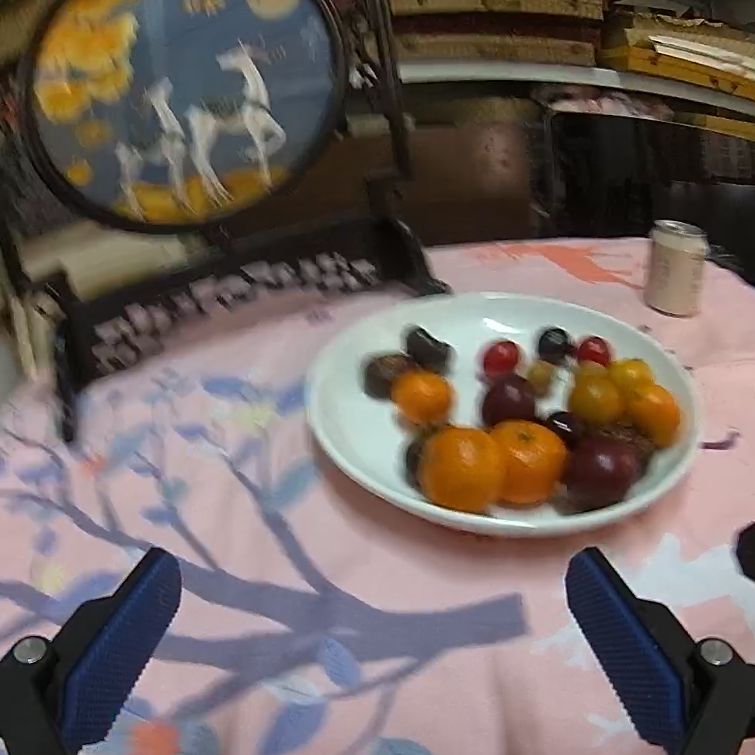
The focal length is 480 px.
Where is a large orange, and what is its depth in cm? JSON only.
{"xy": [533, 452], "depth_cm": 22.6}
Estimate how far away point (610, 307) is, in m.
0.434
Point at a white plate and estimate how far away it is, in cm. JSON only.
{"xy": [356, 428], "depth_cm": 30.4}
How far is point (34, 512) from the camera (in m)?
0.284
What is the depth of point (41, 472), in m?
0.322
